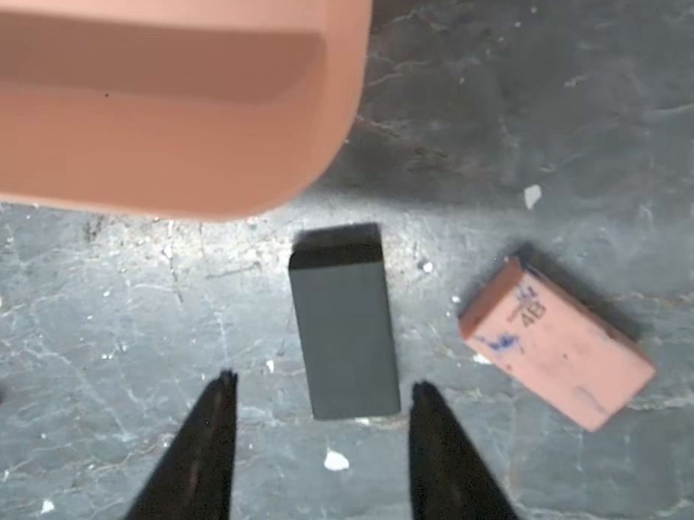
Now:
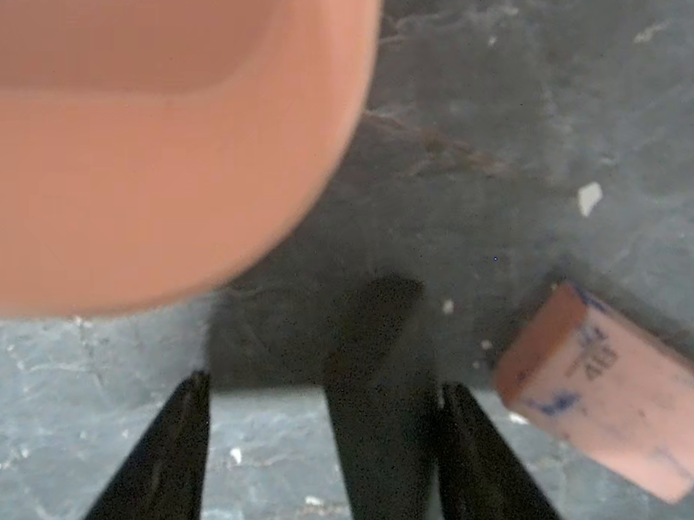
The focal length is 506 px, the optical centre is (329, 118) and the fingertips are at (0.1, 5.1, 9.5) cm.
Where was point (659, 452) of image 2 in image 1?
[580, 389]
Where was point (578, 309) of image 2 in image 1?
[518, 274]
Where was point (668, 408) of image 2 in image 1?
[585, 354]
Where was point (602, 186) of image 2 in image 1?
[541, 188]
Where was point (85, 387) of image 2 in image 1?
[169, 303]
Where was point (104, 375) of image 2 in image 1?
[183, 295]
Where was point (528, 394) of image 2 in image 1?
[480, 332]
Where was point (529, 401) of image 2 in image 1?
[480, 338]
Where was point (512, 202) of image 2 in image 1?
[476, 195]
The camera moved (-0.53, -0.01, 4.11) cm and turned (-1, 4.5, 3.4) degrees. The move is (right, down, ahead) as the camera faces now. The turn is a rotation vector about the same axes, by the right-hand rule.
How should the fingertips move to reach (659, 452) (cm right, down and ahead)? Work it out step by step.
In image 1: (580, 389)
Lens distortion: small
Without the rotation = (580, 389) rotated by (1, -4.5, -3.4) degrees = (545, 355)
Shift in x = 545 − 659 = -114 px
Pixels from centre = 545 − 329 = 216 px
Depth = (focal length × move right − pixels from centre × move ahead) ÷ shift = (506 × (-0.53) − 216 × 4.11) ÷ (-114) = (-268.18 − 887.76) ÷ (-114) = -1155.94 ÷ (-114) = 10.1 cm
Right of the camera ≈ 6.6 cm
Down from the camera ≈ 6.2 cm
Offset = (right, down, depth) − fingertips = (6.6, 6.2, 10.1) − (0.1, 5.1, 9.5) = (6.5, 1.1, 0.6) cm
Would closing now pinch that exact spot? no
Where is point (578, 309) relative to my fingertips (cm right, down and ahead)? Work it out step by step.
In image 1: (518, 274)
Lens distortion: small
Without the rotation = (518, 274) rotated by (1, -4.5, -3.4) degrees = (481, 251)
Shift in x = 481 − 578 = -97 px
Pixels from centre = 481 − 329 = 152 px
Depth = (focal length × move right − pixels from centre × move ahead) ÷ shift = (506 × (-0.53) − 152 × 4.11) ÷ (-97) = (-268.18 − 624.72) ÷ (-97) = -892.9 ÷ (-97) = 9.2 cm
Right of the camera ≈ 4.5 cm
Down from the camera ≈ 3.3 cm
Offset = (right, down, depth) − fingertips = (4.5, 3.3, 9.2) − (0.1, 5.1, 9.5) = (4.4, -1.8, -0.3) cm
Would closing now pinch that exact spot? maybe
